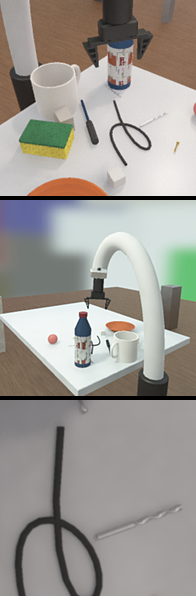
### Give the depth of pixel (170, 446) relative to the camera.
0.309 m

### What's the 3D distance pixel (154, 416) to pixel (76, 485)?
0.081 m

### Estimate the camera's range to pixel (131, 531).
0.318 m

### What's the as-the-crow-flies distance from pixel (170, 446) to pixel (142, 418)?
0.032 m

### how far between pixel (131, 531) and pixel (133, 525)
0.009 m

